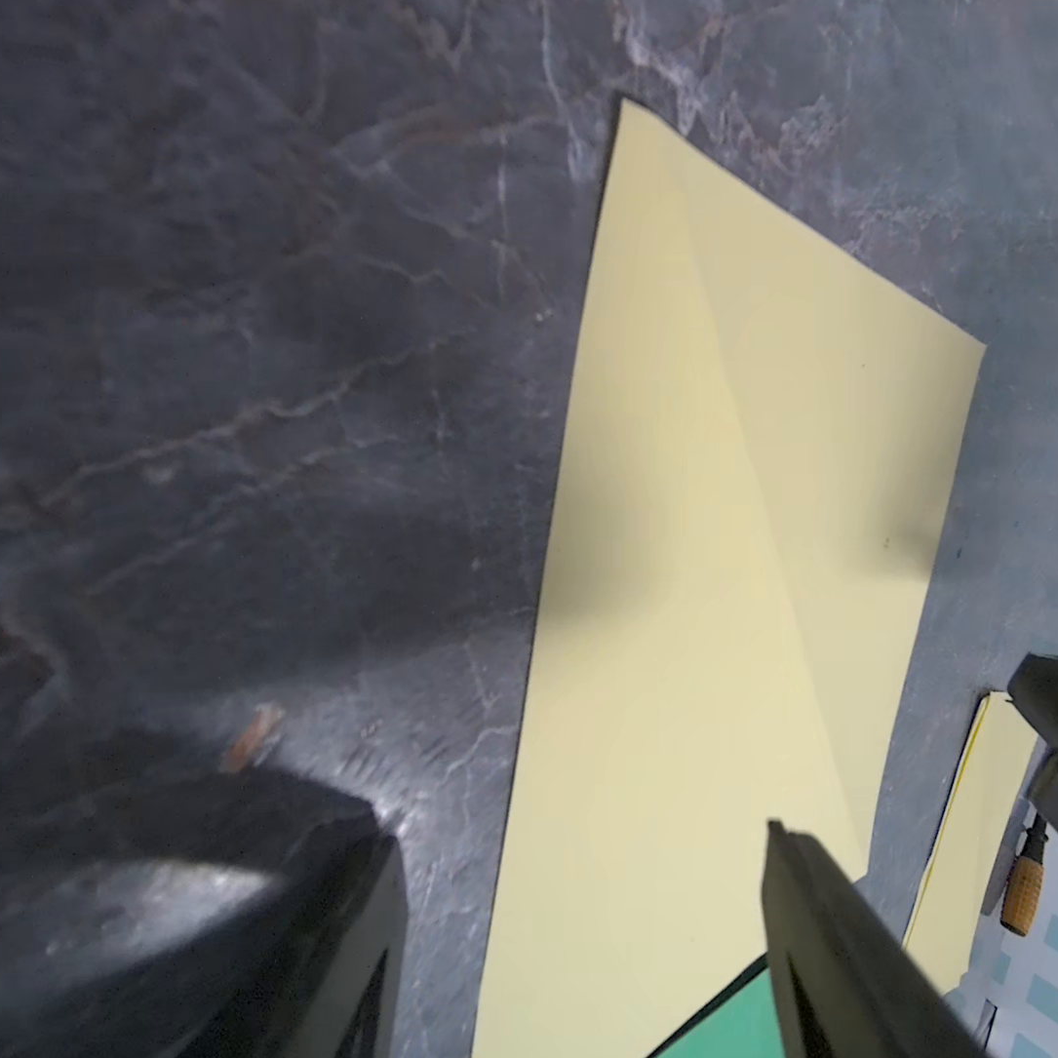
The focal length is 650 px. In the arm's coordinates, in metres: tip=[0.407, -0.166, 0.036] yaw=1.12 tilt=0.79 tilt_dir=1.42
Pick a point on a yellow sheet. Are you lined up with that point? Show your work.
Yellow sheet: pixel (774, 388)
Where the gripper would land if lowered vertically: (493, 815)
Gap right in the picture ≈ 0.074 m
Gap up in the picture ≈ 0.061 m
Picture right, in the arm's axes = (cos(yaw), sin(yaw)) = (cos(1.12), sin(1.12)) = (0.436, 0.900)
Picture up, in the arm's axes = (-sin(yaw), cos(yaw)) = (-0.900, 0.436)
Move = gap right × picture right + gap up × picture up = 0.074 × (0.436, 0.900) + 0.061 × (-0.900, 0.436) = (-0.023, 0.093) m
Goal = tip + move = (0.407, -0.166) + (-0.023, 0.093) = (0.384, -0.073) m
Distance to move = √((-0.023)² + 0.093²) = 0.096 m
Lined up (within 0.02 m)? 0.096 ≥ 0.02, so no
